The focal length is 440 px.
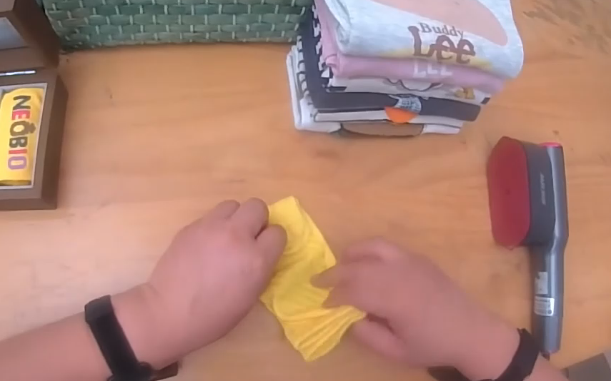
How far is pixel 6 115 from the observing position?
1.079 feet

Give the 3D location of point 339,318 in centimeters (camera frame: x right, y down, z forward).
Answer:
(2.8, 10.4, 34.7)

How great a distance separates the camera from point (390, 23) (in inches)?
11.74

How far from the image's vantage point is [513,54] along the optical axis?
1.133 ft

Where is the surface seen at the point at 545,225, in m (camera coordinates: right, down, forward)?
(0.263, 0.035, 0.430)

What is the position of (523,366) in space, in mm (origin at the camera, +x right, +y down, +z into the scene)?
(189, 150, 322)

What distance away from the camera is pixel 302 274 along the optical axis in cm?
38.9

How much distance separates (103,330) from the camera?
27.0 cm

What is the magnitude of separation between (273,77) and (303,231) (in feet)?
0.547

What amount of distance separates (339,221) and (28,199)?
290 millimetres

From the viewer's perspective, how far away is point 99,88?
402 millimetres

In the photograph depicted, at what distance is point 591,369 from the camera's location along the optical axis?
139.9 cm

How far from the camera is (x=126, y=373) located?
0.267 m

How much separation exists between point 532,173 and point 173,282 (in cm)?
36.8

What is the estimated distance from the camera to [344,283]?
35.5cm
